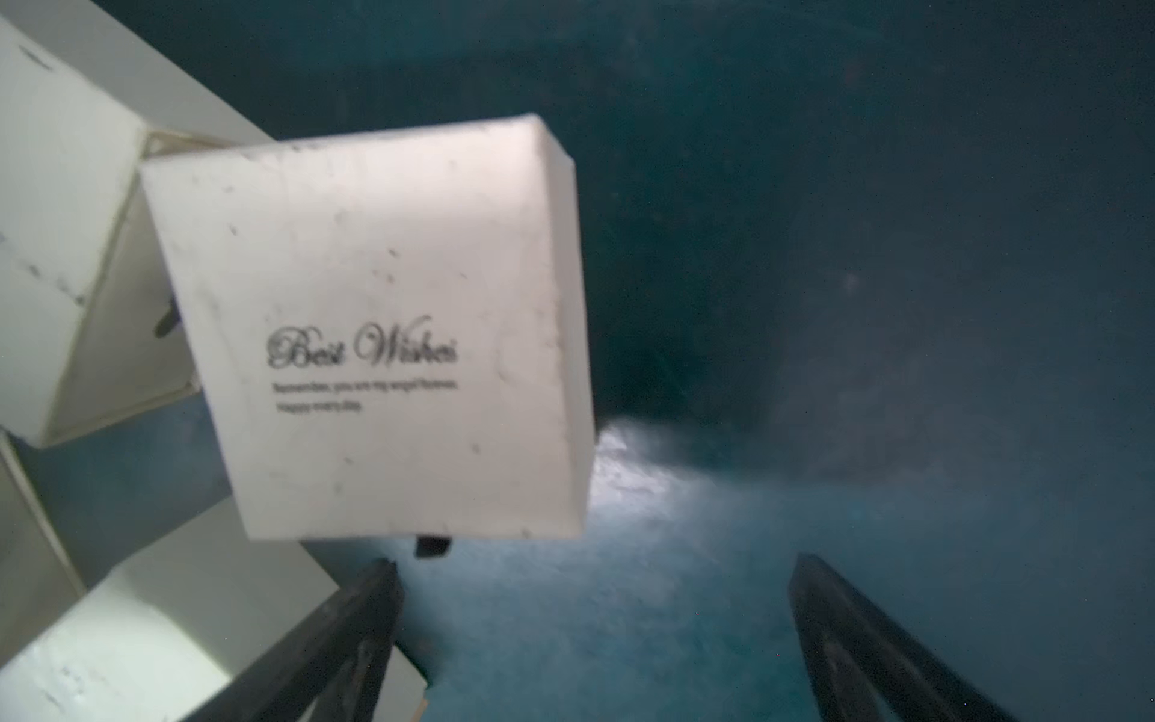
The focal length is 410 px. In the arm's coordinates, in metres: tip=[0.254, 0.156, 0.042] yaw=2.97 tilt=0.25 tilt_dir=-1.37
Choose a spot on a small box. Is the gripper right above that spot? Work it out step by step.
Small box: pixel (375, 262)
Spot straight below the gripper: (591, 502)
Gap right in the picture ≈ -0.036 m
Gap up in the picture ≈ 0.070 m
Picture right, in the arm's axes = (cos(yaw), sin(yaw)) = (cos(2.97), sin(2.97)) = (-0.985, 0.171)
Picture up, in the arm's axes = (-sin(yaw), cos(yaw)) = (-0.171, -0.985)
Move = gap right × picture right + gap up × picture up = -0.036 × (-0.985, 0.171) + 0.070 × (-0.171, -0.985) = (0.023, -0.075) m
Target = tip + move = (0.254, 0.156) + (0.023, -0.075) = (0.277, 0.081) m
Length of the move = √(0.023² + (-0.075)²) = 0.078 m
Lined up (within 0.02 m)? 0.078 ≥ 0.02, so no
